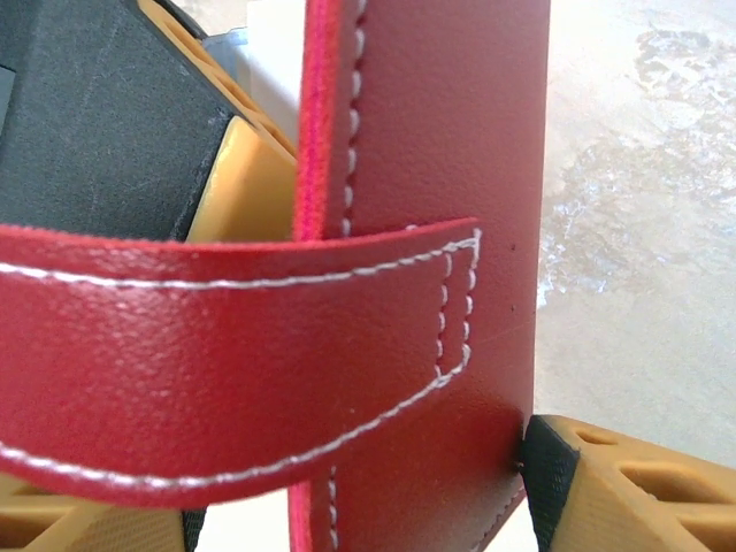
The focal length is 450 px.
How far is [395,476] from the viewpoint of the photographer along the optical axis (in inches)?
2.53

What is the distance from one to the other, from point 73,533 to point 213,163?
0.165ft

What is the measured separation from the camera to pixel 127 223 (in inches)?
2.63

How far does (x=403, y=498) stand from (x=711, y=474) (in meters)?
0.046

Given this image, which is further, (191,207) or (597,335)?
(597,335)

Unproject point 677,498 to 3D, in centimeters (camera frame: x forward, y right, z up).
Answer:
(7.1, 4.9, -3.5)

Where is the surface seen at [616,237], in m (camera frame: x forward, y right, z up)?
(0.320, 0.179, 0.025)

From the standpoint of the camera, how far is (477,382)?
0.080 m

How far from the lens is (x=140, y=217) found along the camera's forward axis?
0.066 m

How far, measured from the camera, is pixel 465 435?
3.12 inches

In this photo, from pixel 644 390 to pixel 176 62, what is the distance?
30.9 centimetres

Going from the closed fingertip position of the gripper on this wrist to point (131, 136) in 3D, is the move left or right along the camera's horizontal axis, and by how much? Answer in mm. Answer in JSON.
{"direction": "left", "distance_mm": 34}

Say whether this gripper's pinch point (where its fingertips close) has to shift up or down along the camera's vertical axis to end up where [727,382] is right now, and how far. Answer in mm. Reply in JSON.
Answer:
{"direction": "down", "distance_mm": 33}

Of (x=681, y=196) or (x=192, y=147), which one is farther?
(x=681, y=196)

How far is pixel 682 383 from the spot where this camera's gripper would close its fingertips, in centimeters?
26.9

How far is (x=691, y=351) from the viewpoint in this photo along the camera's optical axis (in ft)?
0.928

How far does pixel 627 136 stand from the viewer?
35.3 cm

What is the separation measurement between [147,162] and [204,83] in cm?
1.4

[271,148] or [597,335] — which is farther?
[597,335]

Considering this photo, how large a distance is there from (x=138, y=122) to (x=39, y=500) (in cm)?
5.4

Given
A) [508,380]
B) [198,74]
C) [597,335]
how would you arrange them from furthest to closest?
[597,335], [508,380], [198,74]

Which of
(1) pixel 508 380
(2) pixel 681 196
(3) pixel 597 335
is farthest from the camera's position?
(2) pixel 681 196

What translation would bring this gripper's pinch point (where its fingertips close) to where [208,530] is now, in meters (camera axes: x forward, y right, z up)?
(0.175, -0.094, -0.120)

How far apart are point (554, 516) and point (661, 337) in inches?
10.22

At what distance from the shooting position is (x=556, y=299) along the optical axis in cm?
30.7

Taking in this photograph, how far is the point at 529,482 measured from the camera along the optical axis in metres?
0.093

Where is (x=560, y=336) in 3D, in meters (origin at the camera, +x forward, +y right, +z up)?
(0.296, 0.128, -0.041)
